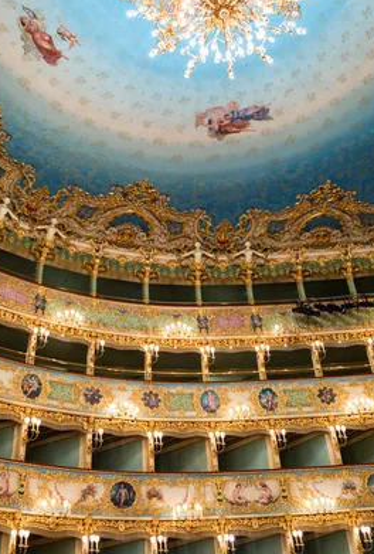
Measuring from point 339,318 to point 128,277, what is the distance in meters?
6.95

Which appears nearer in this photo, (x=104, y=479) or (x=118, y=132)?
(x=104, y=479)

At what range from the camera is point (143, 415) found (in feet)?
59.1

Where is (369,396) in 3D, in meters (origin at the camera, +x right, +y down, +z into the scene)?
(5.12, 3.33, 18.77)

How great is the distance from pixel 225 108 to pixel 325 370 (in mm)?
8803

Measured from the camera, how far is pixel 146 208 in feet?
71.3

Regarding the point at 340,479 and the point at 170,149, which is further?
the point at 170,149

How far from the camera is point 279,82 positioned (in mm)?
20515

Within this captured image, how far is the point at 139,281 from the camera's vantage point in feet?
71.7

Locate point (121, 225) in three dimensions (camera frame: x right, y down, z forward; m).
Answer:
(-2.20, -1.71, 21.68)

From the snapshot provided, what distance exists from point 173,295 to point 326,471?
7516 mm

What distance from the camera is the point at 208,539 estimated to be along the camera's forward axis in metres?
16.8

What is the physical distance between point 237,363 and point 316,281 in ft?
13.7

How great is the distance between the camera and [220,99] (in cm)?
2081

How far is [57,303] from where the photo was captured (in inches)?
767

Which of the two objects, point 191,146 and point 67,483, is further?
point 191,146

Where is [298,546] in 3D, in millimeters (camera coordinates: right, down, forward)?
(2836, 6853, 17272)

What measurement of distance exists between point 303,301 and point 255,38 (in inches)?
327

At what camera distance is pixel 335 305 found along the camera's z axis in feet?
66.1

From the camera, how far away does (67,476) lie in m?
16.1

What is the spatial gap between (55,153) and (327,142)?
8786 mm
